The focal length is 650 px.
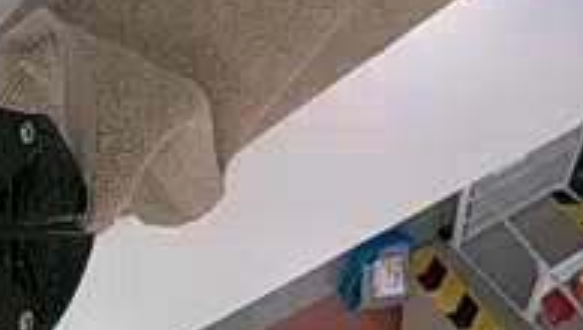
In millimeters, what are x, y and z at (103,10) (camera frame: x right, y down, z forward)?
(-89, -73, 321)

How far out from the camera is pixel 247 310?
2.16m

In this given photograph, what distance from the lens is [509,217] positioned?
8.120 feet

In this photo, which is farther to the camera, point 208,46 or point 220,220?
point 220,220

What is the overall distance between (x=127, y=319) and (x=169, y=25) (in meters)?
0.25

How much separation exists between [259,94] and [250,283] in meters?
0.22

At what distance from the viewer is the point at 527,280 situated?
7.506 feet

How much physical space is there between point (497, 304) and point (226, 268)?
1958 millimetres

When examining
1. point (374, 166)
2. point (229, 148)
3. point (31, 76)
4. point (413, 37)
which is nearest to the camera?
point (31, 76)

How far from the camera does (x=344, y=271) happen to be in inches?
90.85

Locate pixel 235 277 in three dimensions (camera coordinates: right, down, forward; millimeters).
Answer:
(-45, 92, 529)

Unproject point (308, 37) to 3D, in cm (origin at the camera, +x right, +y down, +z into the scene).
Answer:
(0.9, -7.0, 37.1)

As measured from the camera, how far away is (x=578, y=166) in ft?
8.61

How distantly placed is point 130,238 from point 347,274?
1916 mm

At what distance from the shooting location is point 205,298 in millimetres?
526

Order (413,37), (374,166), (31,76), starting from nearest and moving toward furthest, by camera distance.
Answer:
(31,76), (413,37), (374,166)

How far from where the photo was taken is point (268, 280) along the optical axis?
1.831 ft

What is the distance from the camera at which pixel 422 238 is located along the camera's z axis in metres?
2.41

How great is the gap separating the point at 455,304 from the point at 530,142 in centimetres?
179.6

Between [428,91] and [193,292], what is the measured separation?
0.786 feet

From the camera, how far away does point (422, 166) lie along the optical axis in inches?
22.09

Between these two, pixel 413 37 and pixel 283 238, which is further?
pixel 283 238

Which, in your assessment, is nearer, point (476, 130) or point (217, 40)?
point (217, 40)
